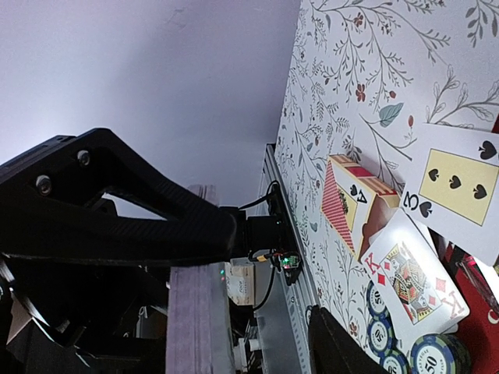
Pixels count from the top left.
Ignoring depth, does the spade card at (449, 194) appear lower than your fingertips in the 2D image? No
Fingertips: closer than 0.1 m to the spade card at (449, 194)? No
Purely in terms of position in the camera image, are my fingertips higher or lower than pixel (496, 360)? Higher
